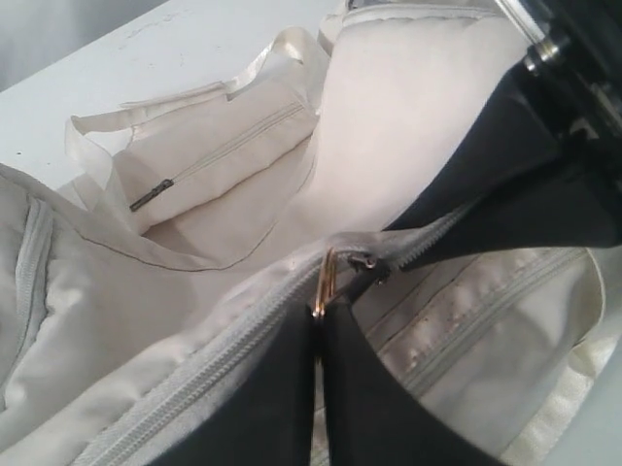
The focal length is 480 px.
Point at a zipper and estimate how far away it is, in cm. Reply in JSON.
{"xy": [294, 107], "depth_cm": 42.0}
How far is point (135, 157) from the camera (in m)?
0.392
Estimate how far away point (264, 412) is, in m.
0.072
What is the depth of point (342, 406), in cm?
7.5
